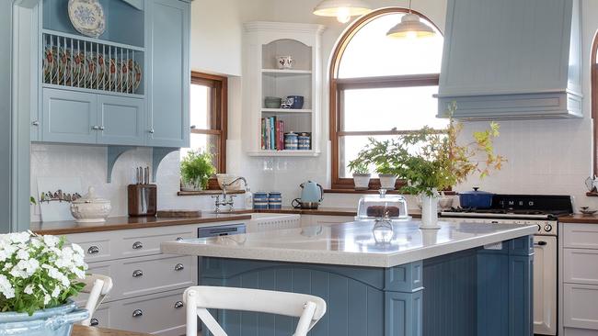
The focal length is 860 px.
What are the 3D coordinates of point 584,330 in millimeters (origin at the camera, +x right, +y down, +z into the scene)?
(2182, 1247, 6566)

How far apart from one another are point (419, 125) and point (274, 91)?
147cm

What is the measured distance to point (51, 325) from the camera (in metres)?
1.79

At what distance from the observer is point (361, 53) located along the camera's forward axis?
27.3ft

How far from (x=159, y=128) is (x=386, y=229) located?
2.72 m

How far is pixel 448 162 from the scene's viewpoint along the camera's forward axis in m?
4.79

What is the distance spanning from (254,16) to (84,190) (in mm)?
2817

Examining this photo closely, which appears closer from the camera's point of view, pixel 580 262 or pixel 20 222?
pixel 20 222

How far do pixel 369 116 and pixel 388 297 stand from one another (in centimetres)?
489

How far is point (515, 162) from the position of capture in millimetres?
7402

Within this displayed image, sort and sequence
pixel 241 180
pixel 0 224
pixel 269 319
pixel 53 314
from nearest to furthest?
pixel 53 314 < pixel 269 319 < pixel 0 224 < pixel 241 180

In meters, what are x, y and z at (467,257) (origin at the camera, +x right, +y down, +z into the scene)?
(1.05, 0.56, 5.35)

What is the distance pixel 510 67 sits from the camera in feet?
22.9

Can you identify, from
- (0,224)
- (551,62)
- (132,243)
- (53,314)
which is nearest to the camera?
(53,314)

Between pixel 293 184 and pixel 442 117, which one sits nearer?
pixel 442 117

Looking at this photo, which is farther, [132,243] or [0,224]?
[132,243]

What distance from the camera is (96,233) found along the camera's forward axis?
543 cm

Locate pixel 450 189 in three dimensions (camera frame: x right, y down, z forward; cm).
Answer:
(136, 19, 775)

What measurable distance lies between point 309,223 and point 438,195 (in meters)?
2.99

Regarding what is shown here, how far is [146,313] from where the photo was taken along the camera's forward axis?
19.4ft

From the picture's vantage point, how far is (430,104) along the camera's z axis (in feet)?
26.3

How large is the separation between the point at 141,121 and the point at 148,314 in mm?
1400

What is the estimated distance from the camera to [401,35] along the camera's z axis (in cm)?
657
